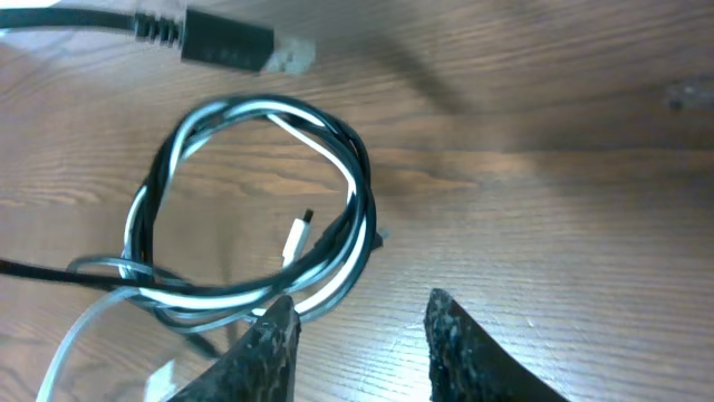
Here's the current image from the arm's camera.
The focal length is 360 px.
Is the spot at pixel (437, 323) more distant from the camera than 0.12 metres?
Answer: no
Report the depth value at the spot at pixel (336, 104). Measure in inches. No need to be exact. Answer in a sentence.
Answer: Relative to the camera, the spot at pixel (336, 104) sits at a depth of 12 inches.
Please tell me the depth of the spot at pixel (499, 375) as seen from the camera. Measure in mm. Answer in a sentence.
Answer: The distance between the lens and the spot at pixel (499, 375) is 58 millimetres.
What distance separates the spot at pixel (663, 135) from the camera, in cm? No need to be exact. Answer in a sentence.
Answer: The estimated depth of the spot at pixel (663, 135) from the camera is 19 centimetres.
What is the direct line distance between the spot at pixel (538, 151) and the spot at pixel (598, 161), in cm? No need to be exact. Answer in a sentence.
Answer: The distance of the spot at pixel (538, 151) from the spot at pixel (598, 161) is about 3 centimetres.
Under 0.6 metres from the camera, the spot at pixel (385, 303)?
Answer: yes
